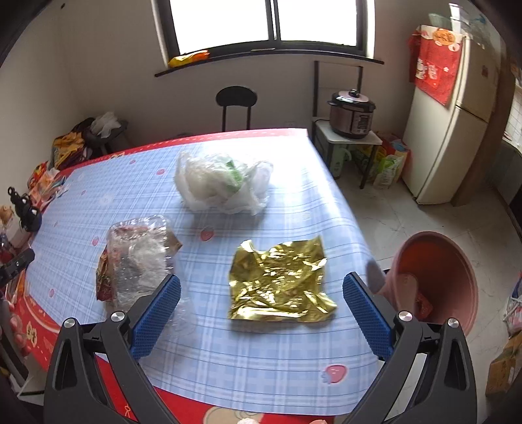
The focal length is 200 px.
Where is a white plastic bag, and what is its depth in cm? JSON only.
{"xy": [225, 183], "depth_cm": 33.2}
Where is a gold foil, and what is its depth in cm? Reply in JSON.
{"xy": [274, 284], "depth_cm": 26.3}
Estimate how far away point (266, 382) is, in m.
0.186
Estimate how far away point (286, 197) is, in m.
0.382
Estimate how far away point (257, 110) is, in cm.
127.7
